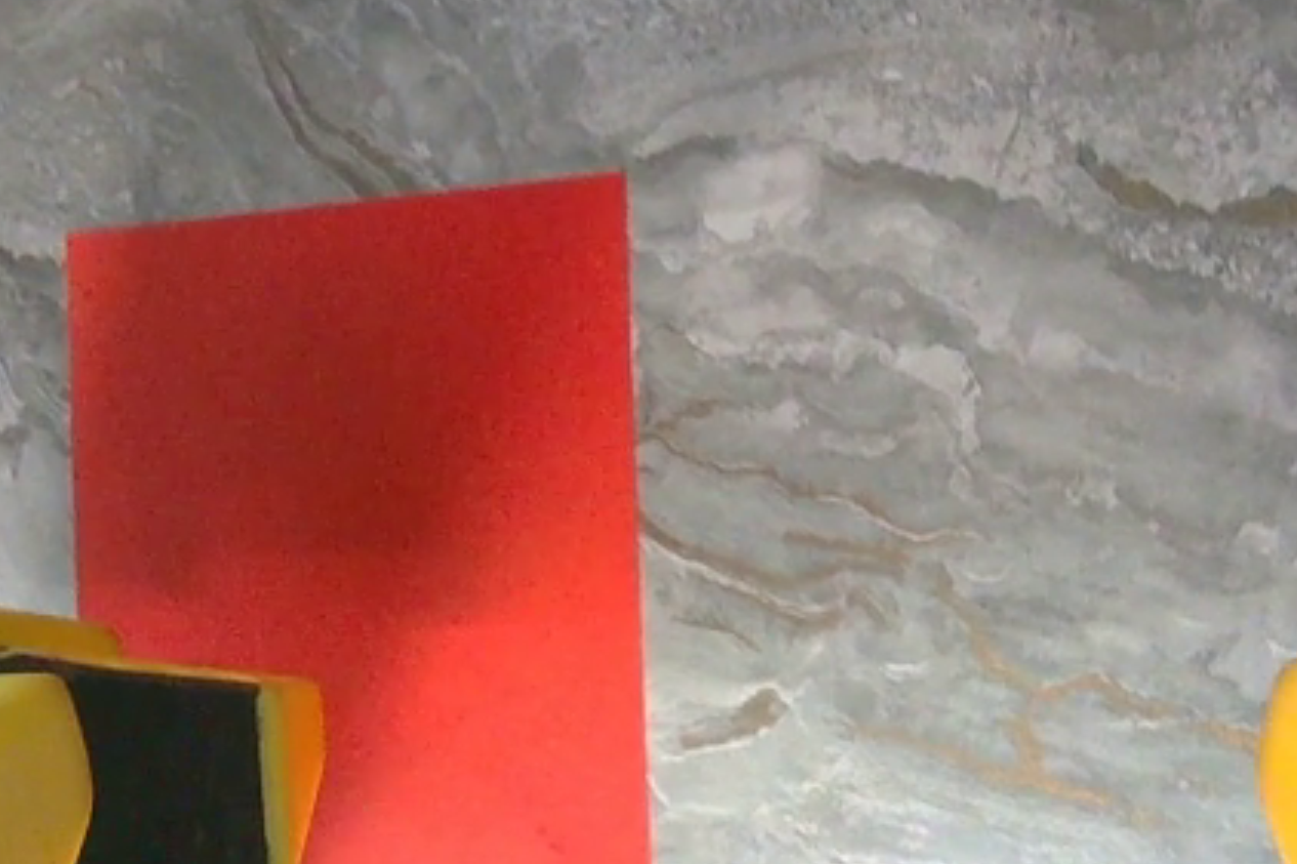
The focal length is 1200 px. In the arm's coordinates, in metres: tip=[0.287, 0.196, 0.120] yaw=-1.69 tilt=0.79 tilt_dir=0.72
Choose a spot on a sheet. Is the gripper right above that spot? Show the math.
Sheet: pixel (367, 518)
Going straight down, the gripper lands at: (1091, 537)
Error right in the image ≈ -0.156 m
Error up in the image ≈ -0.008 m
Image right, in the arm's axes = (cos(yaw), sin(yaw)) = (cos(-1.69), sin(-1.69)) = (-0.119, -0.993)
Image up, in the arm's axes = (-sin(yaw), cos(yaw)) = (0.993, -0.119)
Move = error right · image right + error up · image up = -0.156 · (-0.119, -0.993) + (-0.008) · (0.993, -0.119) = (0.011, 0.156) m
Goal = tip + move = (0.287, 0.196) + (0.011, 0.156) = (0.298, 0.352) m
Distance to move = √(0.011² + 0.156²) = 0.156 m
Lined up (within 0.02 m)? 0.156 ≥ 0.02, so no
